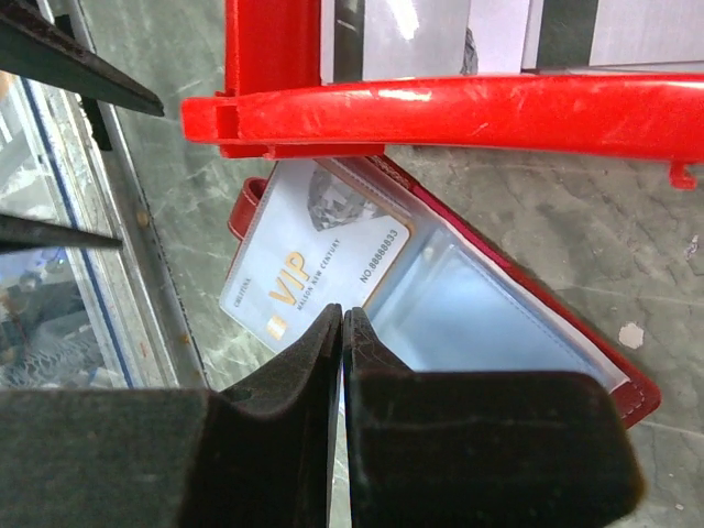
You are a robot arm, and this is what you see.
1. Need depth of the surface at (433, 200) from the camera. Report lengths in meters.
0.150 m.
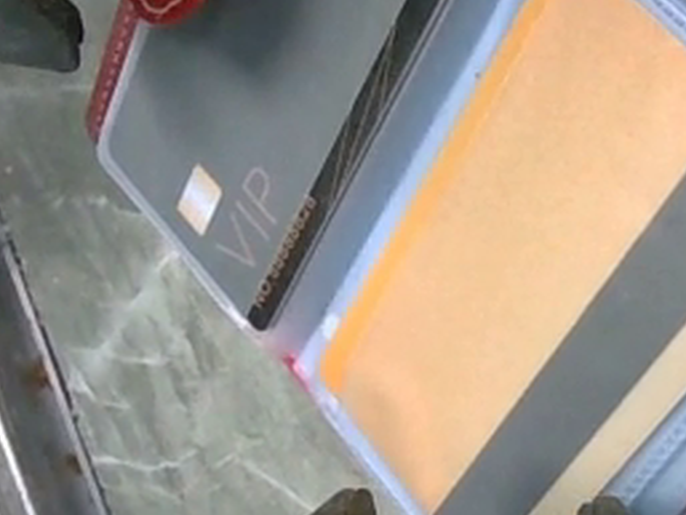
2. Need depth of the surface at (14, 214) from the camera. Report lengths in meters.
0.268 m.
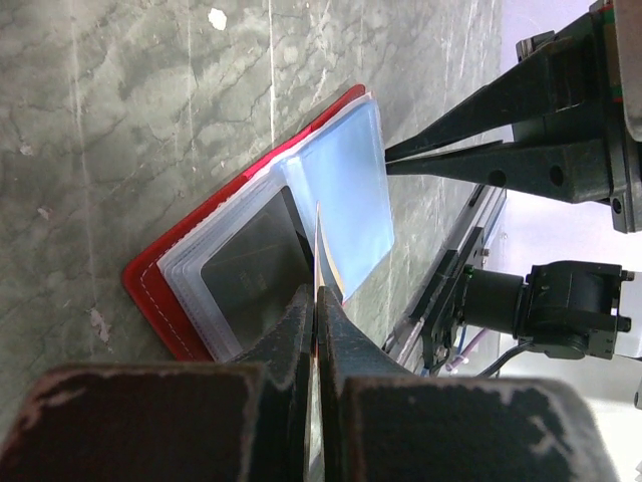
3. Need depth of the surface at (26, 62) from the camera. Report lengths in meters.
0.090 m.
